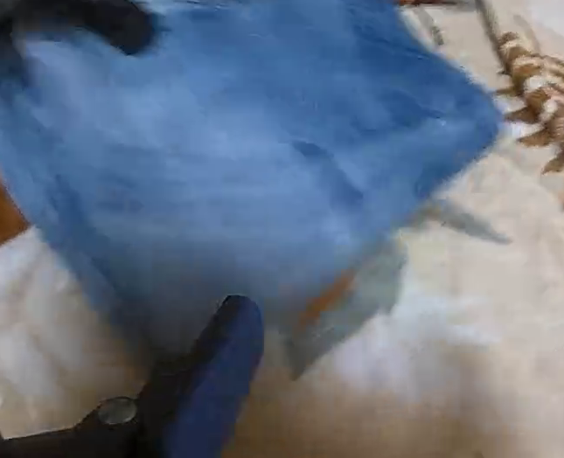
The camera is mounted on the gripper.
Estimate the distance that separates the spot at (x=307, y=128) and the spot at (x=214, y=182).
1) 4 cm 2) 2 cm
1
What's the depth of the spot at (x=483, y=328) in this frame?
1) 97 cm 2) 56 cm 3) 33 cm 4) 19 cm
4
Distance from camera: which is greater, the spot at (x=356, y=449) or the spot at (x=307, y=128)?
1) the spot at (x=356, y=449) 2) the spot at (x=307, y=128)
2
Is the spot at (x=113, y=270) less than 10 cm from the camera?
1) Yes 2) No
2
How far does the camera sit from the spot at (x=455, y=433)?
1) 16 cm 2) 72 cm 3) 151 cm 4) 34 cm
1
